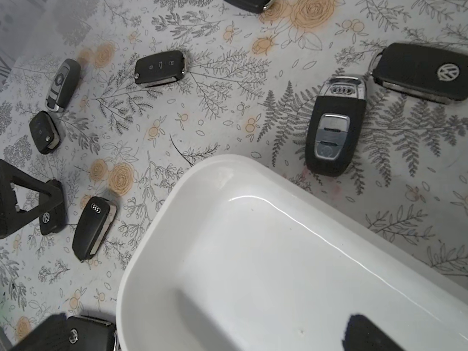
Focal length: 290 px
Question: Which side of the flip key located at (x=432, y=74), right or left from the camera's view, can a gripper come in from sideways with no risk of bumping the black fob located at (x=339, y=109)?
Answer: right

Question: To make the black fob's bounding box enclose the flip key located at (x=432, y=74) as well, do you extend it on the right or left side?
Answer: right

